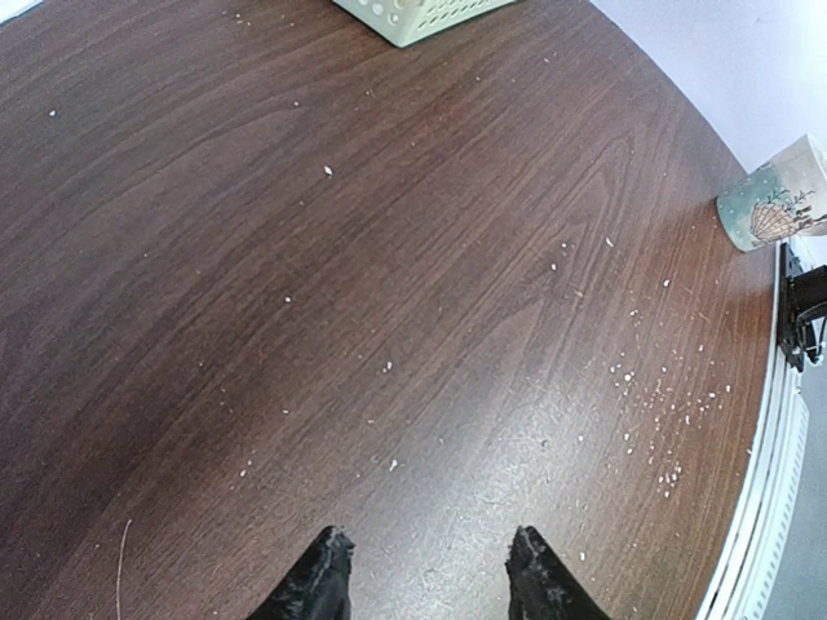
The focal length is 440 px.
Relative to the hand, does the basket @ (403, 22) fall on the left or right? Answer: left
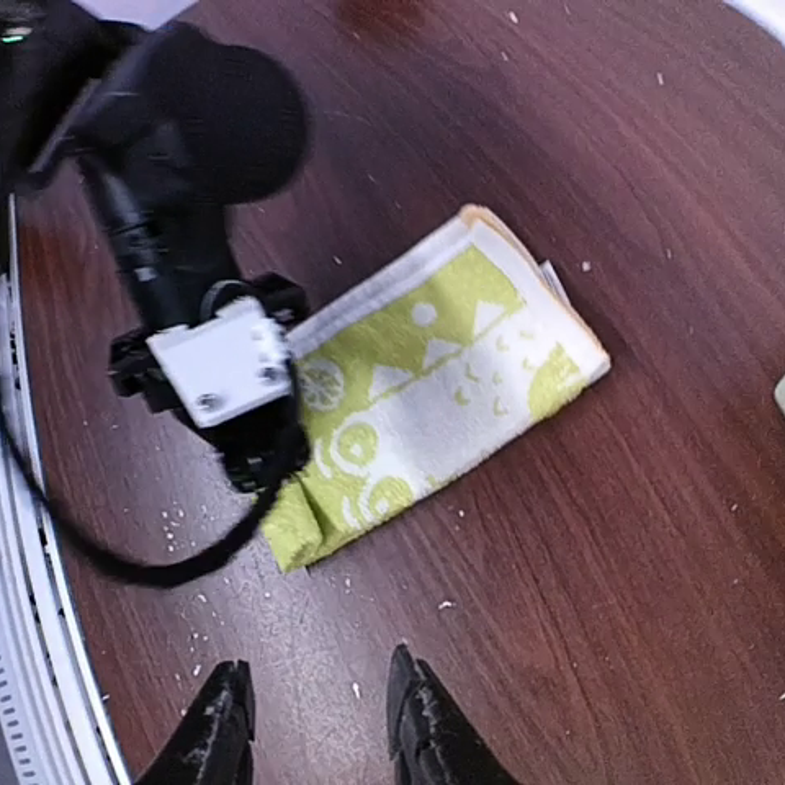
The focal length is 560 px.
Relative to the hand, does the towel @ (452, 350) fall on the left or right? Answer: right
